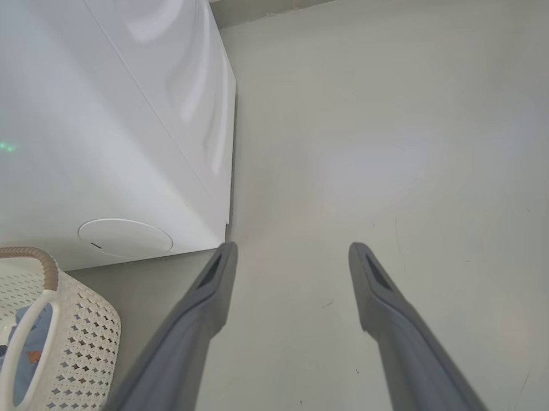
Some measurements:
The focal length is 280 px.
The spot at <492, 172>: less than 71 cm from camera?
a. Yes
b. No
a
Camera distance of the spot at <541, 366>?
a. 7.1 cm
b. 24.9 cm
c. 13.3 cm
b
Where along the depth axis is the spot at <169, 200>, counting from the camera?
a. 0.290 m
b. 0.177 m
a
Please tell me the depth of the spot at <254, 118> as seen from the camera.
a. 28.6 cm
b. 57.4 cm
b
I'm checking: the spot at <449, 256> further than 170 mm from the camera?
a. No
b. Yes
b
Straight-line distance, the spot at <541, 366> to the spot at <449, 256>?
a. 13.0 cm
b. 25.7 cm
a
